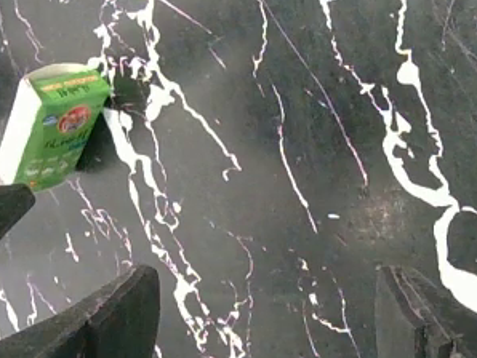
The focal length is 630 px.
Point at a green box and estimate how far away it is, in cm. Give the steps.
Pixel: (60, 99)
Endpoints: (11, 114), (87, 138)
Size in the image = √((87 - 11)² + (138 - 114)²) = 80 px
Actual size ≈ 3.4 cm
Depth = focal length × actual size / size in the image = 630 × 3.4 / 80 = 26.8 cm
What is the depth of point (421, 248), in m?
0.202
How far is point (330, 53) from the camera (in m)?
0.200
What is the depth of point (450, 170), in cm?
18.8
